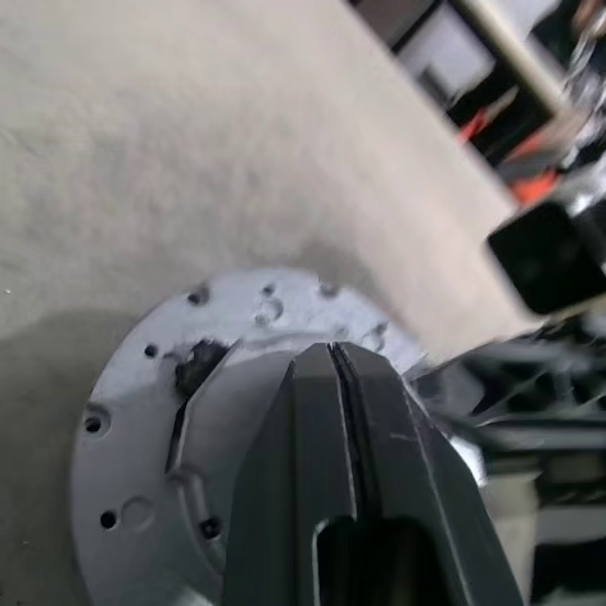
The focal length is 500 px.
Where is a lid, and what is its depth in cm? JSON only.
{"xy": [153, 425], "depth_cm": 9.8}
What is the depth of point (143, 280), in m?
0.137
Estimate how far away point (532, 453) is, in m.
0.110
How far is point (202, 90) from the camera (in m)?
0.211
